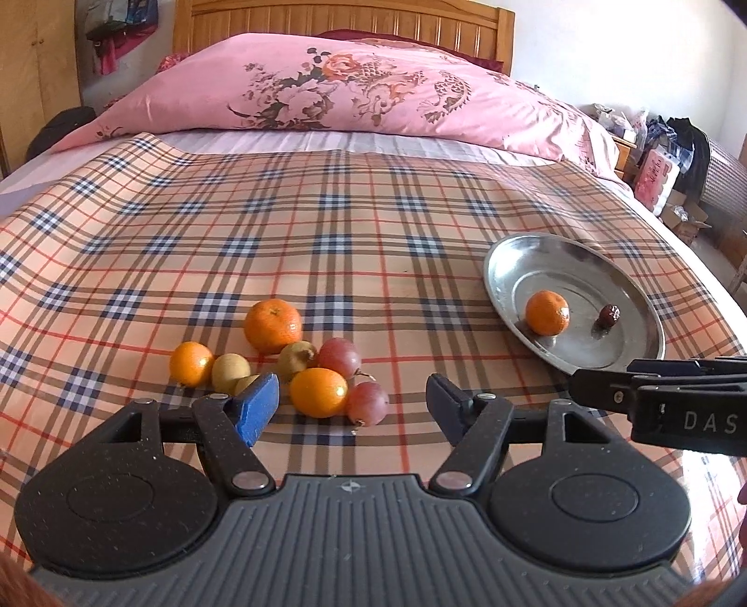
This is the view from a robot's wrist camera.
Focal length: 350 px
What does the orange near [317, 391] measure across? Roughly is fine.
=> 4cm
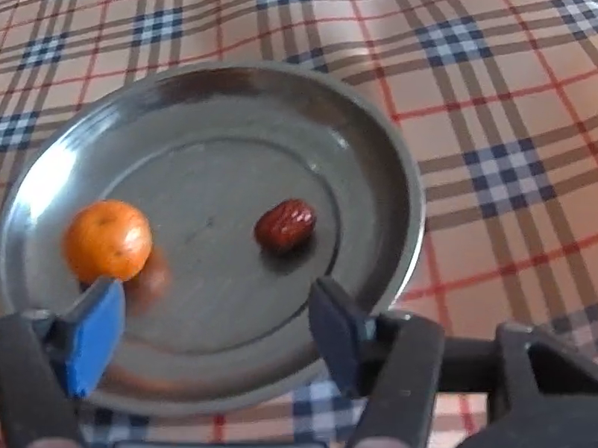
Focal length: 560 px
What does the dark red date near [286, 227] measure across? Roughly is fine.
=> 3cm
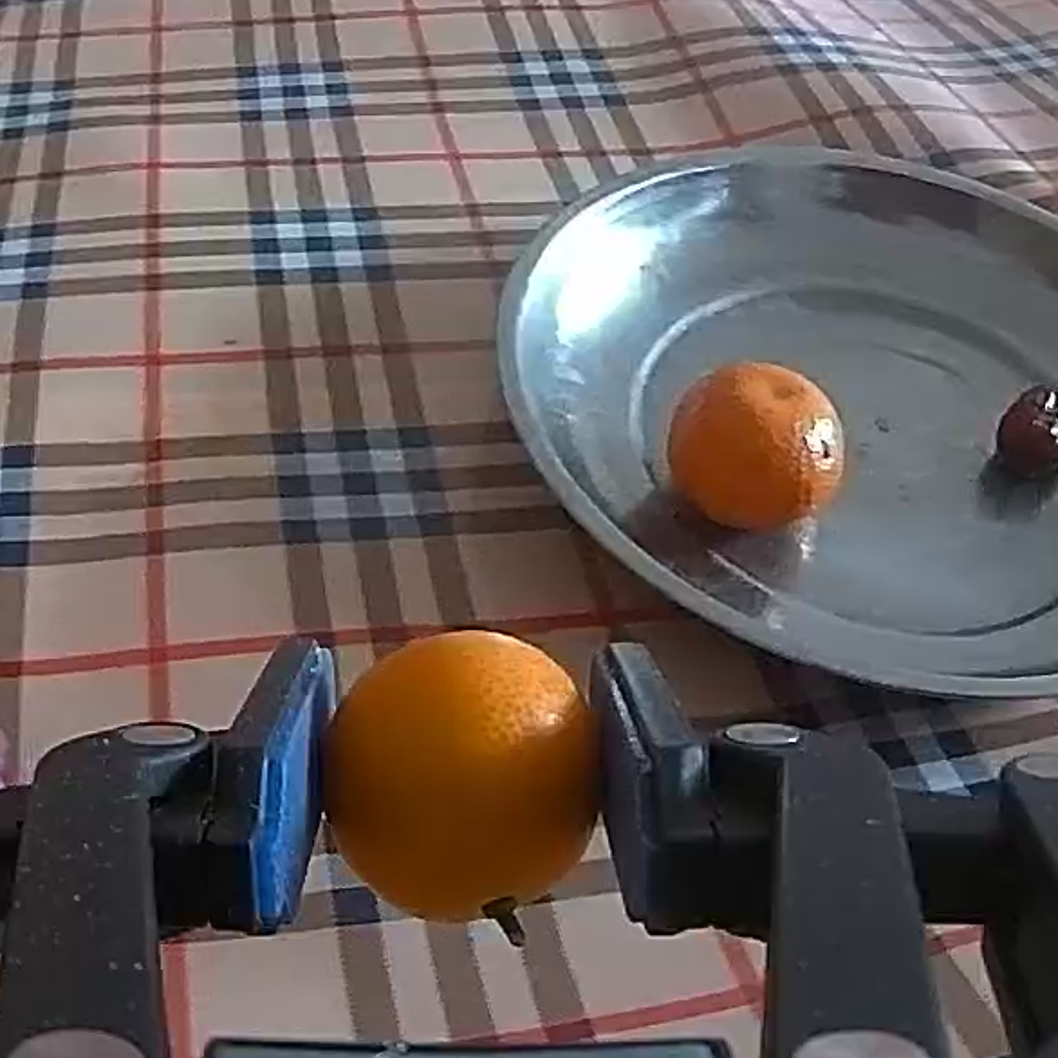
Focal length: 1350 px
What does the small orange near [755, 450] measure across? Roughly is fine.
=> 4cm
